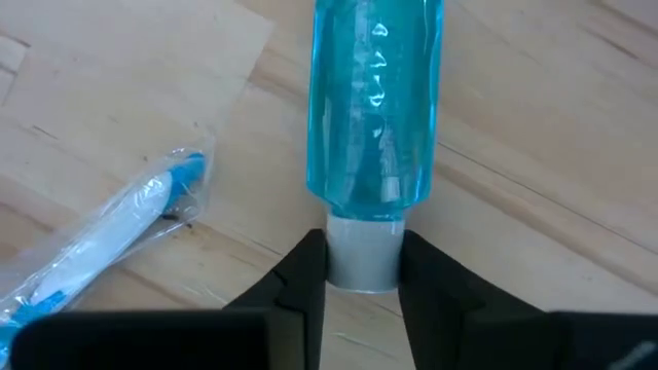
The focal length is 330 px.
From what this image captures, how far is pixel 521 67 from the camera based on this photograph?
0.100m

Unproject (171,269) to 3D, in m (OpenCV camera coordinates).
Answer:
(-0.051, 0.027, 0.107)

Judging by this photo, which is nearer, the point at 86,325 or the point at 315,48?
the point at 86,325

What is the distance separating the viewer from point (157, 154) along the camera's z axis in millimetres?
105

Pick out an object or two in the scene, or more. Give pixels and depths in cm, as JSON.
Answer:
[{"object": "blue tube", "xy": [375, 108], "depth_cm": 8.1}]

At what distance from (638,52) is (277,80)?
10.8 cm

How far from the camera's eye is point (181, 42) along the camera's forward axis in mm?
102

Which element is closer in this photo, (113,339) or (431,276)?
(113,339)

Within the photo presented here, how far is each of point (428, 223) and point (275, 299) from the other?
5.9 cm

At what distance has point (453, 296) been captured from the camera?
0.210ft

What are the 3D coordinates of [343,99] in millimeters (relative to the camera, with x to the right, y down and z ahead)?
(4, -22, 82)

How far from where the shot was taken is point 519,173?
10.2cm

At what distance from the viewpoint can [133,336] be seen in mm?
36

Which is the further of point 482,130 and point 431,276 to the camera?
point 482,130

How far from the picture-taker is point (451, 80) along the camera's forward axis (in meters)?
0.101

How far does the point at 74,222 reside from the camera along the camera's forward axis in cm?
10.7

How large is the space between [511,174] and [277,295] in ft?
0.262

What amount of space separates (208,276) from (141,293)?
0.075ft
